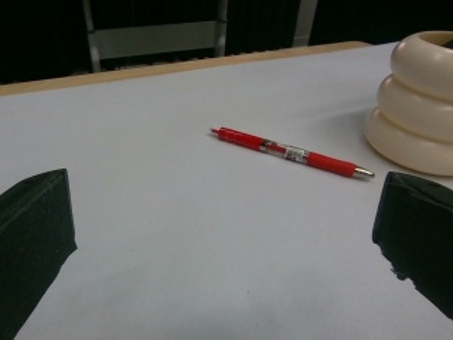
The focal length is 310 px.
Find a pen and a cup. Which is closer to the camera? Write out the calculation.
Pen: at (295, 152), depth ≈ 27.3 cm
Cup: at (438, 106), depth ≈ 23.5 cm
Depths: 23.5 < 27.3
Closer to the camera: cup
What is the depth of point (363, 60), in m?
0.52
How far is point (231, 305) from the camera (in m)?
0.17
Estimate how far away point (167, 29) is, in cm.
179.1
